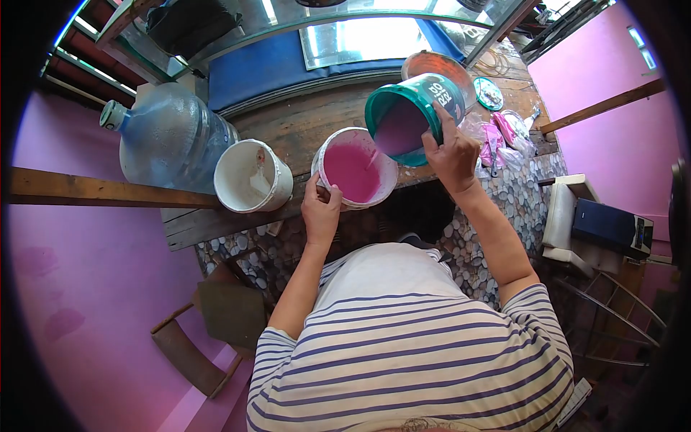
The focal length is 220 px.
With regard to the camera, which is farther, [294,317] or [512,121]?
[512,121]

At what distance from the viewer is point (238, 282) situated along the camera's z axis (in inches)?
33.79

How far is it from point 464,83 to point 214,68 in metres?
0.914

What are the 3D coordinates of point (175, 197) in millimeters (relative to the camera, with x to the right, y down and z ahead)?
(-412, -42, 400)

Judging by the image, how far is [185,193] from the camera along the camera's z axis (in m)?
0.445

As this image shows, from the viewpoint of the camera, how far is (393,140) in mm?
451

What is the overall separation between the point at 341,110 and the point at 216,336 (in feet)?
4.260

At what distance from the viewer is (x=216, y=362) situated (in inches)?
31.93

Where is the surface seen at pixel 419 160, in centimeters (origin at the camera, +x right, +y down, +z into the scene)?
(14.0, -11.1, 42.6)

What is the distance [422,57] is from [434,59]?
0.133 ft

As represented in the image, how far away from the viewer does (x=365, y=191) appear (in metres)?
0.651

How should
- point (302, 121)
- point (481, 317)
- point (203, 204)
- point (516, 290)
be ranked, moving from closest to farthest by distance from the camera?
point (481, 317)
point (516, 290)
point (203, 204)
point (302, 121)

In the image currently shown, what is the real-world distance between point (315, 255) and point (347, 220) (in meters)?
0.981

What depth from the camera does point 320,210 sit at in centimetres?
40.8

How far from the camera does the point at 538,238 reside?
1.433 metres

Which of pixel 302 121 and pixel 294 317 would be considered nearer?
pixel 294 317

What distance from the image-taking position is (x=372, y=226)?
135.0 cm

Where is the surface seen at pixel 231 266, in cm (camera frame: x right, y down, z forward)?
(-56.6, 24.4, 92.7)

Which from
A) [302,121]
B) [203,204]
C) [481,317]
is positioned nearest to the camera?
[481,317]

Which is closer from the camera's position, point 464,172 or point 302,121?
point 464,172

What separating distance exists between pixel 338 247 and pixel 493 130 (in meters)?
1.063

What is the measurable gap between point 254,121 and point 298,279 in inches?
21.98

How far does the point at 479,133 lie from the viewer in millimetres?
592
